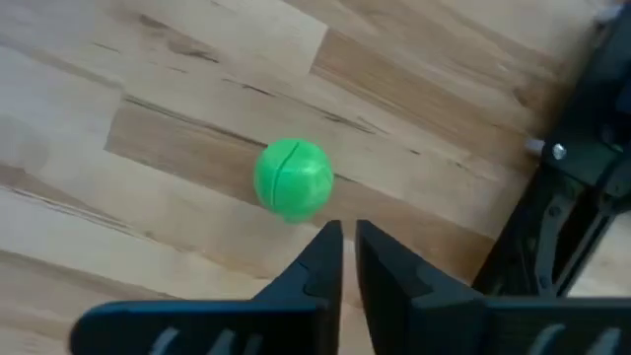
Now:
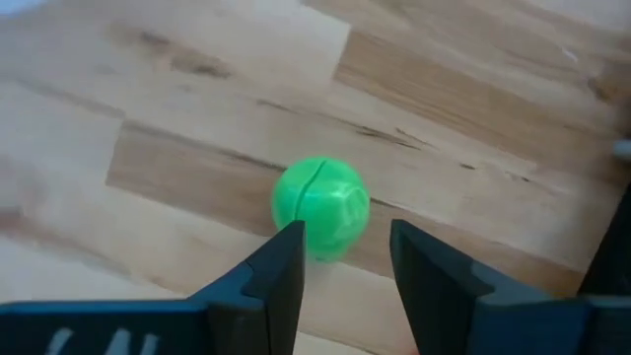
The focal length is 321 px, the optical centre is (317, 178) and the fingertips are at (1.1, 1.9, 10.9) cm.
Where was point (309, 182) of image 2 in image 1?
[285, 160]
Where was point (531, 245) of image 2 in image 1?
[459, 217]
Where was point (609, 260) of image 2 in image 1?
[512, 230]
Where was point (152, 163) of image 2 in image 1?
[147, 133]
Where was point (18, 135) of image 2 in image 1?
[19, 99]
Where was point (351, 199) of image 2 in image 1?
[318, 175]
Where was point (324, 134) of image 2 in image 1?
[298, 117]
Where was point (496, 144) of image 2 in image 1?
[439, 135]
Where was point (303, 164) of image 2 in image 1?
[281, 143]
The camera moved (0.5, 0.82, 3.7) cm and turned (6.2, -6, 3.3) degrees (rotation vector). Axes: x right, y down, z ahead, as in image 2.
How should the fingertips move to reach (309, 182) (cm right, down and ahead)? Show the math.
Same point in image 1: (285, 160)
Lens distortion: small
Without the rotation = (285, 160) rotated by (-6.2, 6, -3.3) degrees = (319, 196)
Shift in y = 196 - 182 = 14 px
Pixels from centre = 196 - 178 = 18 px
Depth = (focal length · move down - pixels from centre · move ahead) / shift = (321 · 0.82 - 18 · 3.7) / 14 = (263.22 - 66.6) / 14 = 196.62 / 14 = 14.0 cm
Right of the camera = (x - centre x) · depth / focal length = (309 - 317) · 14.0 / 321 = -0.3 cm
Down from the camera = (y - centre y) · depth / focal length = (182 - 178) · 14.0 / 321 = 0.2 cm
Offset = (right, down, depth) - fingertips = (-0.3, 0.2, 14.0) - (1.1, 1.9, 10.9) = (-1.4, -1.7, 3.1) cm
Between the fingers? no
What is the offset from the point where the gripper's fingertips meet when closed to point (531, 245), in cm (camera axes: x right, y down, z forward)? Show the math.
Same point in image 1: (459, 217)
Lens distortion: small, but the point shifts too little to triangulate reliably
Depth by eye ≈ 20.5 cm
Right of the camera ≈ 13.9 cm
Down from the camera ≈ 4.3 cm
Offset = (right, down, depth) - fingertips = (13.9, 4.3, 20.5) - (1.1, 1.9, 10.9) = (12.8, 2.4, 9.6) cm
Between the fingers? no
